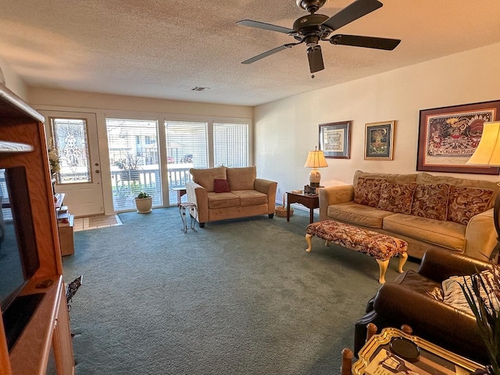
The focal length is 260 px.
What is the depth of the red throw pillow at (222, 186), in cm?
485.2
